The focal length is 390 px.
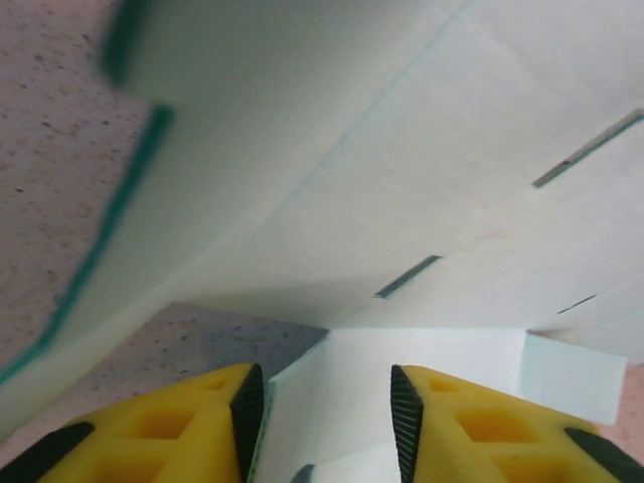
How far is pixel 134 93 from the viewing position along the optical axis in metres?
0.21

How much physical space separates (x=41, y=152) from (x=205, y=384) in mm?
169

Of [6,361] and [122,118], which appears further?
[122,118]

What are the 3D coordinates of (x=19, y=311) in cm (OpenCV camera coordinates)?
(-12.7, 3.0, 16.2)

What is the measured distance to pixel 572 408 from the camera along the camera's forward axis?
197mm

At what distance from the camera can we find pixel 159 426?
0.07 metres

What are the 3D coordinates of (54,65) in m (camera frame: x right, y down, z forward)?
(-0.137, -0.090, 0.199)

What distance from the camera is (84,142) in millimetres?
193

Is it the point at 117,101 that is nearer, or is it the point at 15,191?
the point at 15,191

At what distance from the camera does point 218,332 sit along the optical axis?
0.19 meters

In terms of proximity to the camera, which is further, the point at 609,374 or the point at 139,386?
the point at 609,374

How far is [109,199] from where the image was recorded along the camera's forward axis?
19.0cm

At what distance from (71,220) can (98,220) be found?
1.1cm

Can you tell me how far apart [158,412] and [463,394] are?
0.06 m

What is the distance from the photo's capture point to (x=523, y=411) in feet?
0.22

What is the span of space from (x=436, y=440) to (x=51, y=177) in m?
0.20

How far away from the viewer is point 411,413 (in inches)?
3.05

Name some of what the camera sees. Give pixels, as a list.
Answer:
- paper box (403, 201)
